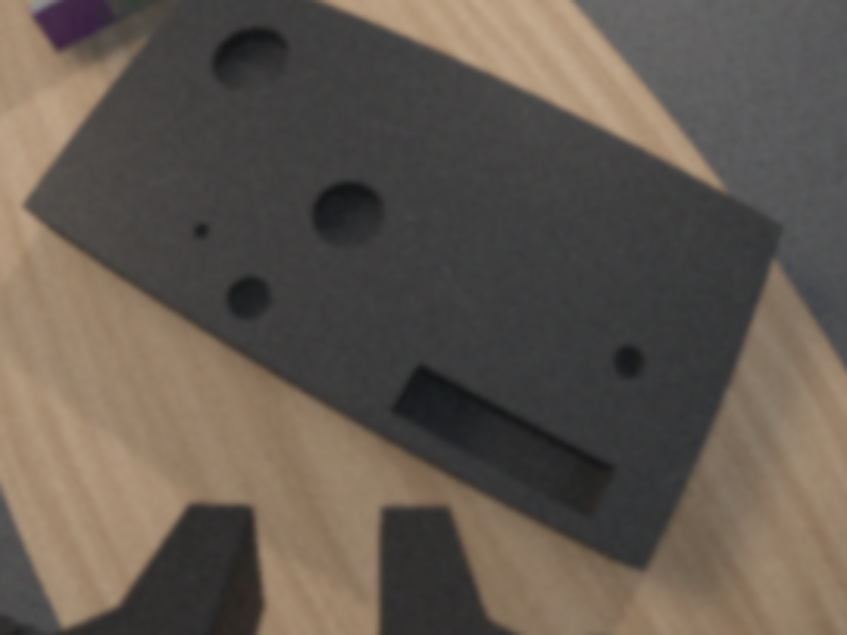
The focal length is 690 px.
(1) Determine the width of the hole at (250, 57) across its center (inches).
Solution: 1
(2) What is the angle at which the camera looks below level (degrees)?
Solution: 75
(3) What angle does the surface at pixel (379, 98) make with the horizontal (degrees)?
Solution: 0
